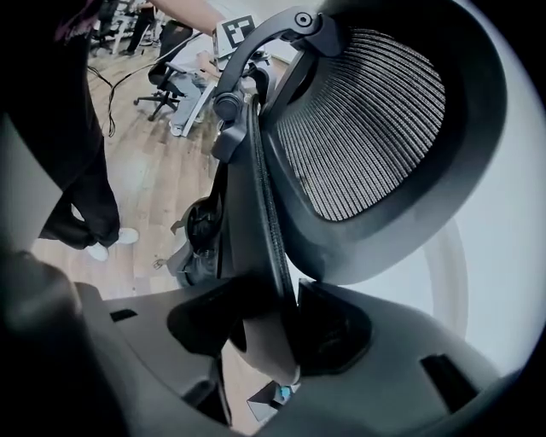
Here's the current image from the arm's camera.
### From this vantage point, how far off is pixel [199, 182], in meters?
About 1.127 meters from the camera.

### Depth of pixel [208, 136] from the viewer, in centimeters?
142.8 centimeters, roughly.

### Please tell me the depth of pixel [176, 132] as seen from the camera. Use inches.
40.9 inches, roughly.

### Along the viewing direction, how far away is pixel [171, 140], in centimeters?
I'd say 100.4 centimeters.

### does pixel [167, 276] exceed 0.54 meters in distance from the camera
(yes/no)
Yes

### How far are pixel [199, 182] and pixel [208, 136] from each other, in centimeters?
Approximately 78.7 centimeters.

